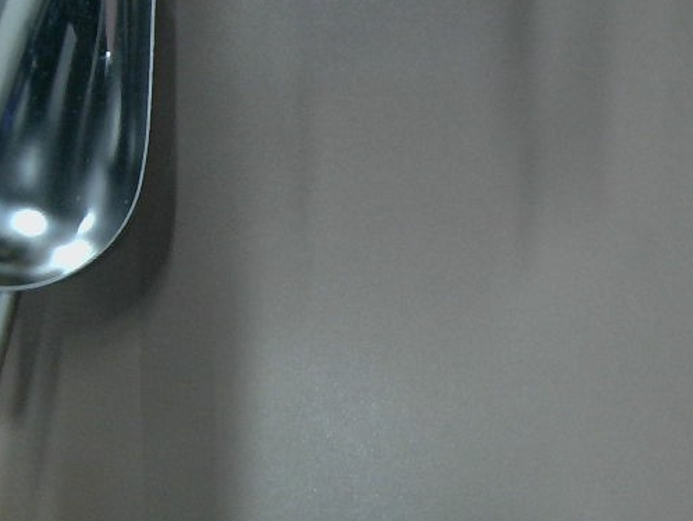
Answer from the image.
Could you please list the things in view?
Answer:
A shiny metal scoop-like object, a thin rod, and a grey surface
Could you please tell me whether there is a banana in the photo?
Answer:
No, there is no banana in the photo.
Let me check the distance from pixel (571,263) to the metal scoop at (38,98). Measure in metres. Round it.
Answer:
0.21
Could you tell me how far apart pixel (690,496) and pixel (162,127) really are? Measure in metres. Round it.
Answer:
0.27
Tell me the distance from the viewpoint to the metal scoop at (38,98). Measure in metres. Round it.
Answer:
0.23
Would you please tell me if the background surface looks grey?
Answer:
Yes, it looks grey.
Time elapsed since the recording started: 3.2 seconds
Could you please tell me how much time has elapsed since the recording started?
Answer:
3.2 seconds have elapsed since the recording started.
